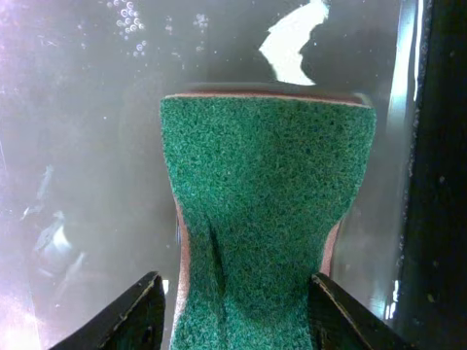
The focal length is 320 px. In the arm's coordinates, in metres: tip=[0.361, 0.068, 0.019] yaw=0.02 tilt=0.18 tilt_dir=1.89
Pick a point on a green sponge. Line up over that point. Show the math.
Green sponge: pixel (266, 194)
Going straight down, the gripper lands at: (234, 289)
Gap right in the image ≈ 0.009 m
Gap up in the image ≈ 0.032 m
Image right, in the arm's axes = (cos(yaw), sin(yaw)) = (cos(0.02), sin(0.02)) = (1.000, 0.020)
Image up, in the arm's axes = (-sin(yaw), cos(yaw)) = (-0.020, 1.000)
Move = gap right · image right + gap up · image up = 0.009 · (1.000, 0.020) + 0.032 · (-0.020, 1.000) = (0.008, 0.032) m
New position = tip + move = (0.361, 0.068) + (0.008, 0.032) = (0.369, 0.100) m
Distance to move = √(0.008² + 0.032²) = 0.033 m
Lined up already (within 0.02 m)? 0.033 ≥ 0.02, so no
